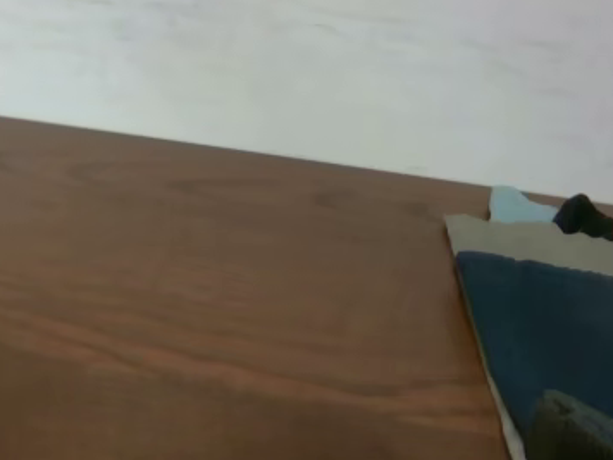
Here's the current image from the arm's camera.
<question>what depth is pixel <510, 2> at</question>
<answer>Pixel <510, 2> sits about 0.525m away.</answer>
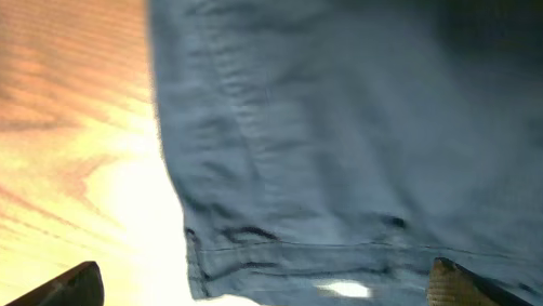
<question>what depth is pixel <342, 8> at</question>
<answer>Pixel <342, 8> sits about 0.173m away.</answer>
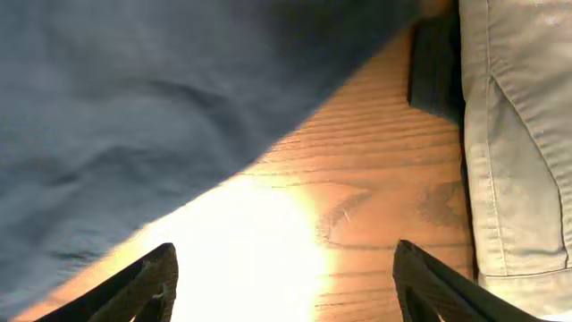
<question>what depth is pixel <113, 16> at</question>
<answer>Pixel <113, 16> sits about 0.193m away.</answer>
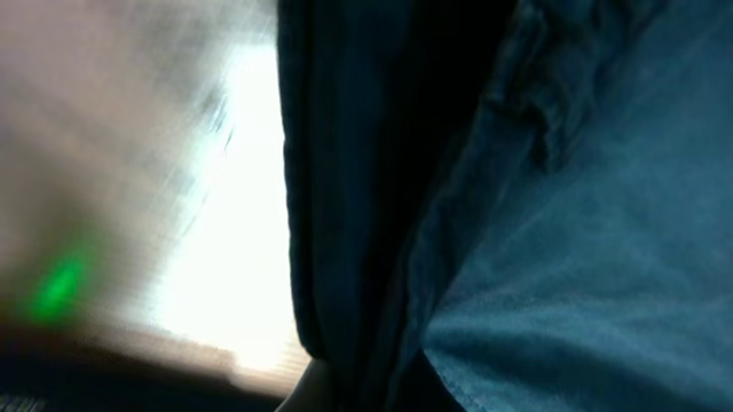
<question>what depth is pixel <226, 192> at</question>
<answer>Pixel <226, 192> sits about 0.117m away.</answer>
